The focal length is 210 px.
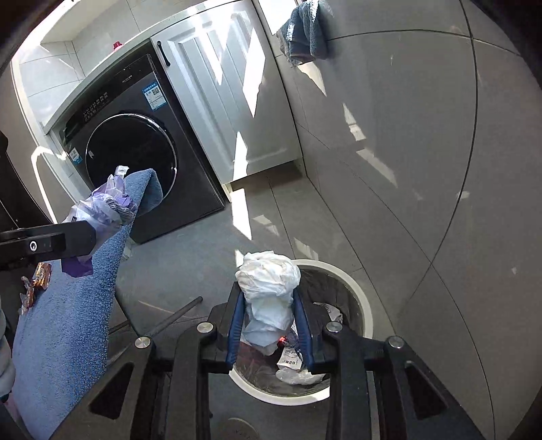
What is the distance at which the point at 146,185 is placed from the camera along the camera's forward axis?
1.371 ft

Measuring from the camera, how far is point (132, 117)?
0.587 m

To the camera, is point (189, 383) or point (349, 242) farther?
point (349, 242)

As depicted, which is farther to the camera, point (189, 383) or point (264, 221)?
point (264, 221)

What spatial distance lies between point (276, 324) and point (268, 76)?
2.802 ft

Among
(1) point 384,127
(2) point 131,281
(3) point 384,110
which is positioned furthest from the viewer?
(2) point 131,281

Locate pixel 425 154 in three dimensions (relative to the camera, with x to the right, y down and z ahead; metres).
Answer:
(0.192, -0.098, 0.185)

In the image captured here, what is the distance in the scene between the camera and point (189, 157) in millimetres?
792

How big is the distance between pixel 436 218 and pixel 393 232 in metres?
0.146

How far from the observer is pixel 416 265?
0.958 ft

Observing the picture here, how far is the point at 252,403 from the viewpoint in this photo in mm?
422

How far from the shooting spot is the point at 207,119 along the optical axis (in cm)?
72.4

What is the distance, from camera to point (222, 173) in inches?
35.93

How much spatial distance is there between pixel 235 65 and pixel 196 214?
71.6 cm

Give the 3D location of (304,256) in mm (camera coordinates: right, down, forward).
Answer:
(124, 71, 706)

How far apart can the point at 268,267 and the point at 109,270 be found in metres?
0.246

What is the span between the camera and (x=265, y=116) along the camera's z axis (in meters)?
0.761

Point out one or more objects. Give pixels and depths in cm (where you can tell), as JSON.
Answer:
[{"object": "blue towel", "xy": [64, 321]}, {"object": "brown snack wrapper", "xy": [40, 270]}, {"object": "crumpled white tissue", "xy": [269, 287], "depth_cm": 10.4}, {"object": "dark washing machine", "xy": [132, 159], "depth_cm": 70.6}]
